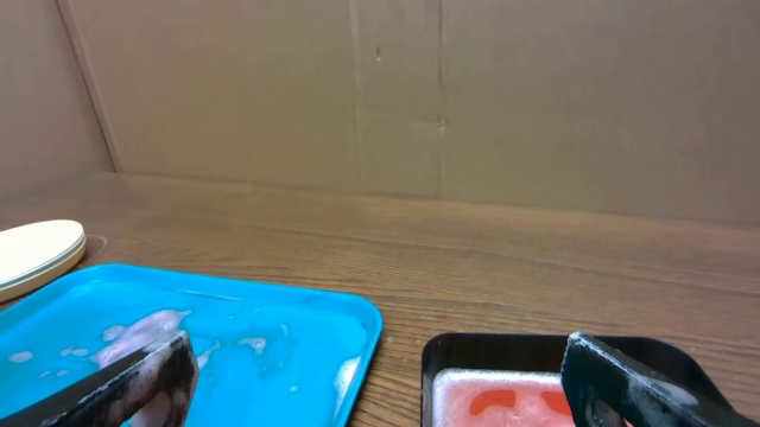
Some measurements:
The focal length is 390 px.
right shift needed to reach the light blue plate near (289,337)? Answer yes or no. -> no
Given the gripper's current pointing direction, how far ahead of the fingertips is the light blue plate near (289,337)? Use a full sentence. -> The along-axis distance from the fingertips to the light blue plate near (289,337) works out to 0.213 m.
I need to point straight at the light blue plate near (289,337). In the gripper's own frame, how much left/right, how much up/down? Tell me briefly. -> Move 0.085 m to the left and 0.192 m down.
